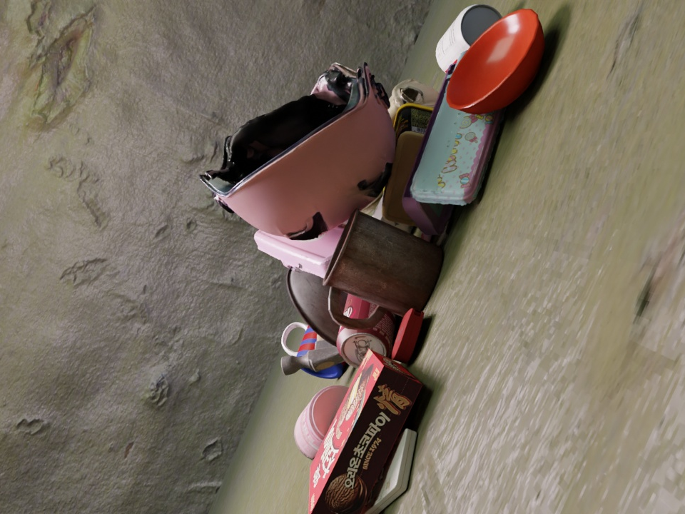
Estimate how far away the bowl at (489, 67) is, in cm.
66.2
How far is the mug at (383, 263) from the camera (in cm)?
70.4
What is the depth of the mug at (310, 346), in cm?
101.7
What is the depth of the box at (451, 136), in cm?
72.8
